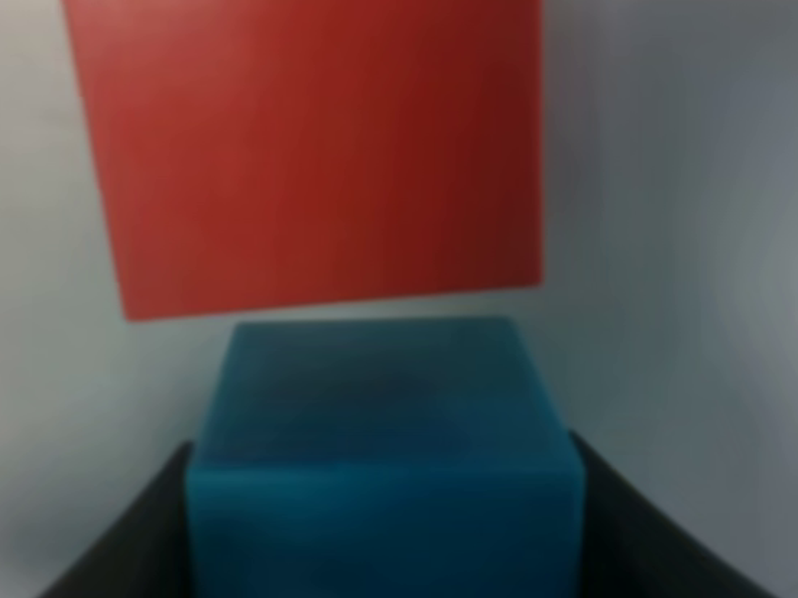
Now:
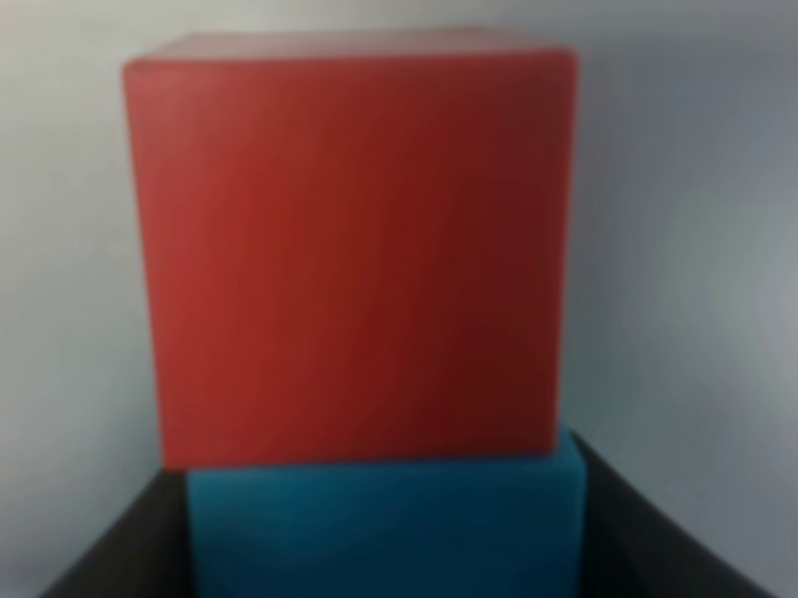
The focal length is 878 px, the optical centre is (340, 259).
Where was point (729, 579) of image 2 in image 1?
on the gripper
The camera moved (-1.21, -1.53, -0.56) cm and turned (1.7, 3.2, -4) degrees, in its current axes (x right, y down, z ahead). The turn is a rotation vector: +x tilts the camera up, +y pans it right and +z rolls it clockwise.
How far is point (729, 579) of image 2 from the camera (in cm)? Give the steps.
Match in image 1: it moves with the camera, so can't triangulate
Depth ≈ 9.4 cm
